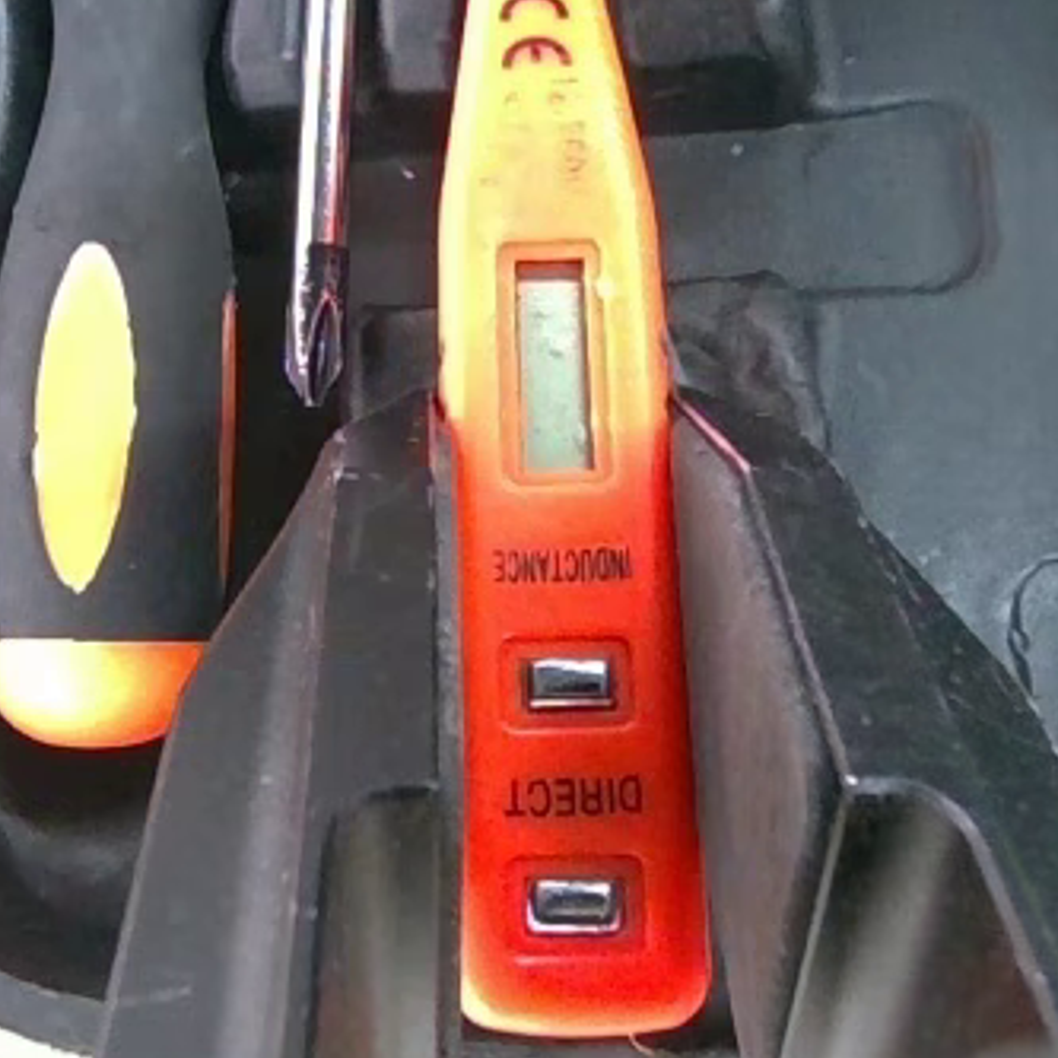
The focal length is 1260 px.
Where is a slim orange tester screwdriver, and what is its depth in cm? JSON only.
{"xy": [557, 401], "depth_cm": 9.1}
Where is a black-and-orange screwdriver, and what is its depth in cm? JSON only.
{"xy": [93, 401], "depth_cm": 11.4}
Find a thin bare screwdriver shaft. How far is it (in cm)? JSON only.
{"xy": [332, 17], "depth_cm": 12.0}
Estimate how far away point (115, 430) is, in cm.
11.3
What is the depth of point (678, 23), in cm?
11.2
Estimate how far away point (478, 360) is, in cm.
9.2
